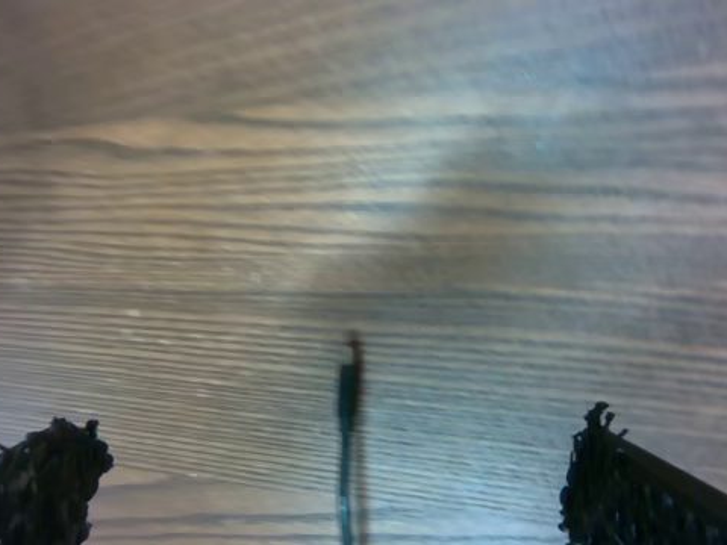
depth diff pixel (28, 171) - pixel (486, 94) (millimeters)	50
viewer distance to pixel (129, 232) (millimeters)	213
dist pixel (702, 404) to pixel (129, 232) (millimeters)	231
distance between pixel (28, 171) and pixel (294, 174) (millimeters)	134
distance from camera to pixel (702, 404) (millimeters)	172
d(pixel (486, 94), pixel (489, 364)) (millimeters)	97
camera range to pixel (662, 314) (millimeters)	170
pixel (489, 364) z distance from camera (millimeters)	186
